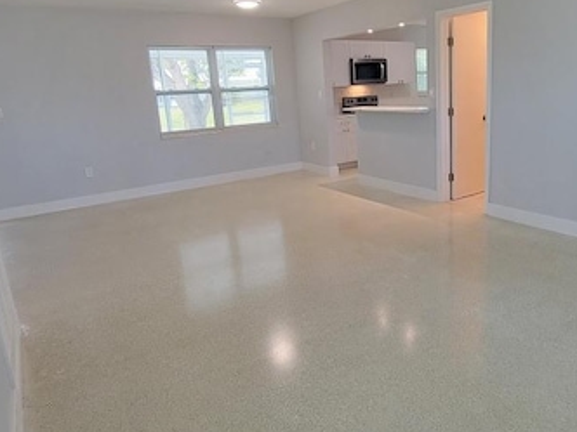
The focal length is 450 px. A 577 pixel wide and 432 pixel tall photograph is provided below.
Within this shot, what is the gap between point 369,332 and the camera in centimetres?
253

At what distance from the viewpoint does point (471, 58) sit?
4.50 meters

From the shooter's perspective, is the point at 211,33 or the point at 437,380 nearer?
the point at 437,380

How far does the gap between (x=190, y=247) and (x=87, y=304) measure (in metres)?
1.10

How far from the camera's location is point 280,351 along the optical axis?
2.48 meters

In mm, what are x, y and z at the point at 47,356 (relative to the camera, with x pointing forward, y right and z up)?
(2757, -1243, -741)

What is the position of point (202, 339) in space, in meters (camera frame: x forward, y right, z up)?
(2.72, -0.44, -0.68)

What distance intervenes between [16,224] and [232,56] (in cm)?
339

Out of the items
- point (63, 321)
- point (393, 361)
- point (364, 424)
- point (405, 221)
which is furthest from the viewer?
point (405, 221)

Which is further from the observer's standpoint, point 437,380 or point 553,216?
point 553,216

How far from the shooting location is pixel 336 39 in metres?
6.23

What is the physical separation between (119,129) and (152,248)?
98.3 inches

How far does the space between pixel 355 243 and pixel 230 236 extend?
1231 millimetres

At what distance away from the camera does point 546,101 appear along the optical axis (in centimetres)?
350

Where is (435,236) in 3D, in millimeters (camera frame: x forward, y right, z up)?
(3886, 1337, -178)

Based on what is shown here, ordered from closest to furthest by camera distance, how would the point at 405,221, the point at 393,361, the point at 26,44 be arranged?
the point at 393,361, the point at 405,221, the point at 26,44

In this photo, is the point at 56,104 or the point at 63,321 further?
the point at 56,104

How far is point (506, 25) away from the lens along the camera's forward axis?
143 inches

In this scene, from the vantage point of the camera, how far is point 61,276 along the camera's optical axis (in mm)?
3904

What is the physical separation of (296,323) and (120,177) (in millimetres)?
4365

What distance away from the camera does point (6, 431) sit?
183 centimetres

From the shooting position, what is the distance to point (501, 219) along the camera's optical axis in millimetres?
4158

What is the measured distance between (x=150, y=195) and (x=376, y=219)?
3340mm
